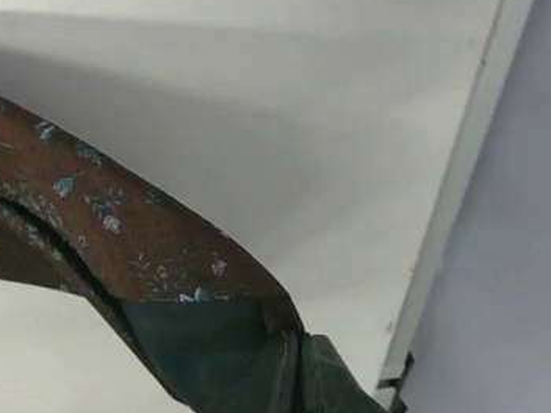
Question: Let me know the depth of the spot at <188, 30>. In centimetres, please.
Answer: 17.3

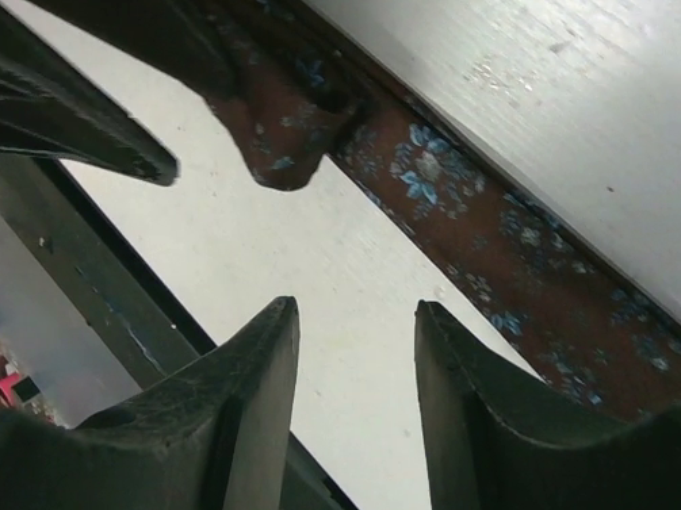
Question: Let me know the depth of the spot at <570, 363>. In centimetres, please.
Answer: 17.9

